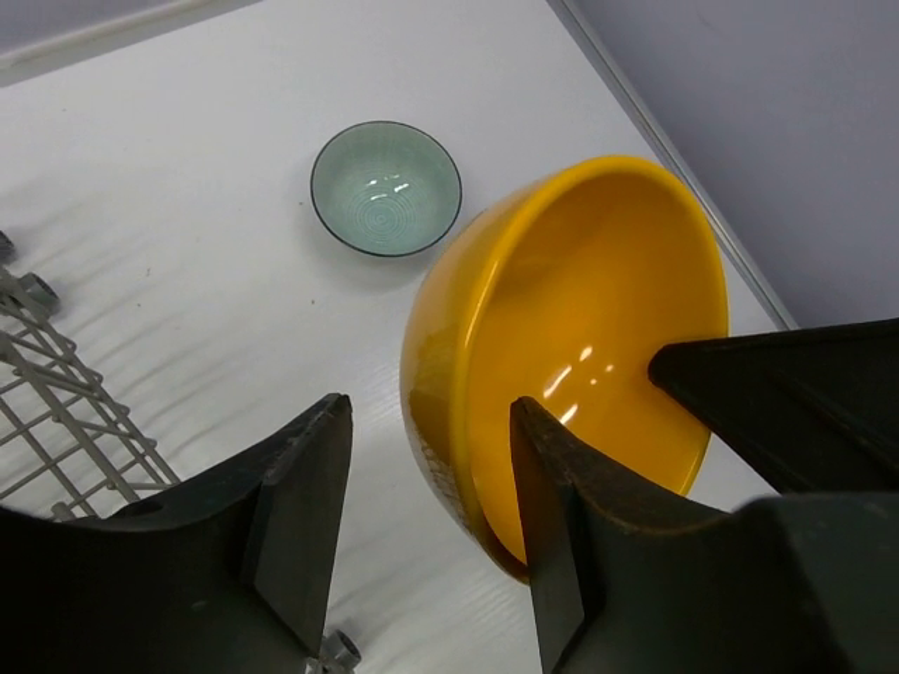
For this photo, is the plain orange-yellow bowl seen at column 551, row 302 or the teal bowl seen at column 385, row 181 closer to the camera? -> plain orange-yellow bowl
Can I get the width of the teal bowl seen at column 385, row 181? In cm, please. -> 11
